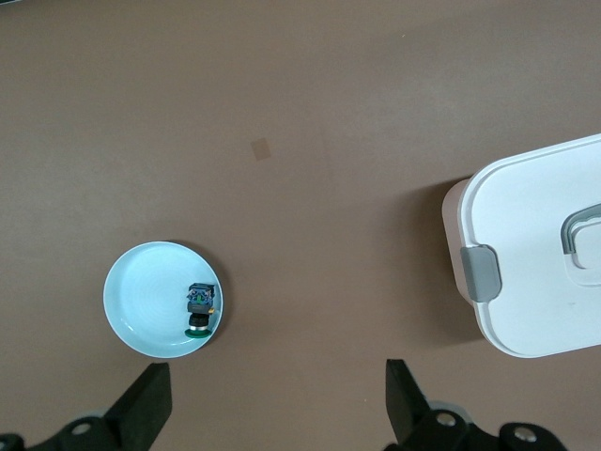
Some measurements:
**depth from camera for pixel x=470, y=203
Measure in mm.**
401 mm.

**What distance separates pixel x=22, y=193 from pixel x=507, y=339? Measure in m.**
0.712 m.

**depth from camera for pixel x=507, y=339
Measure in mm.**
415 mm.

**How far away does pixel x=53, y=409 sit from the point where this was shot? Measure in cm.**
59.9 cm.

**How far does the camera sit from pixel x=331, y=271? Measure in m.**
0.566 m.

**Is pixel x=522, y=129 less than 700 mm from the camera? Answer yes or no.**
Yes.

